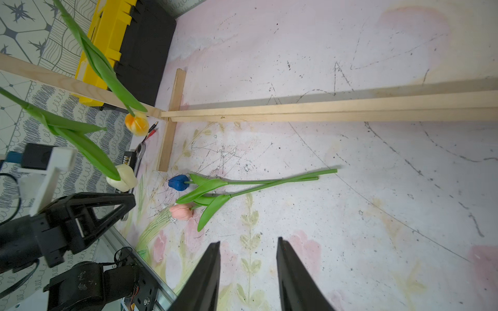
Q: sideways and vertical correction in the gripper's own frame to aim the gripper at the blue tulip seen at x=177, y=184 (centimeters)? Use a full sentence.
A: To center the blue tulip seen at x=177, y=184 on the tool axis, the gripper moves 15.3 cm to the left and 13.8 cm down.
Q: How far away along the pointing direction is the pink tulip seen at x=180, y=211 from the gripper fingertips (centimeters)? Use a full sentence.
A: The axial distance from the jaws to the pink tulip seen at x=180, y=211 is 20.3 cm.
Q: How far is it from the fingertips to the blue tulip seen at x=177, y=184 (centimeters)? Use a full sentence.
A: From the fingertips, the distance to the blue tulip seen at x=177, y=184 comes to 32.0 cm.
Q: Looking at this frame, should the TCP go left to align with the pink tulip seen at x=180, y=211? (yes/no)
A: yes
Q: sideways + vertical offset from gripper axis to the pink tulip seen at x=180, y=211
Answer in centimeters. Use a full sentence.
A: The alignment correction needed for the pink tulip seen at x=180, y=211 in gripper coordinates is 13.6 cm to the left and 17.0 cm down.
